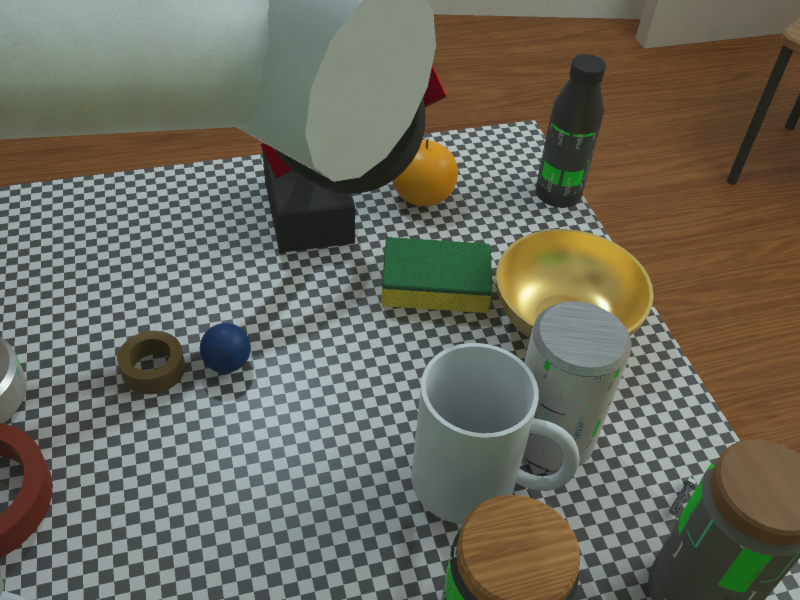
Looking at the bowl at 571,277 and the ball at 225,347, the camera sits closer to the ball.
In the comparison between the surface at 689,459 and the bottle at 572,134, the closer to the camera is the surface at 689,459.
The surface at 557,259 is at a depth of 30.0 inches.
The camera's distance to the surface at 598,280 comes out to 29.8 inches.
As for the surface at 555,552 and the surface at 783,186, the farther away is the surface at 783,186.
The Euclidean distance from the bottle at 572,134 to the bowl at 571,277 measures 5.2 inches.
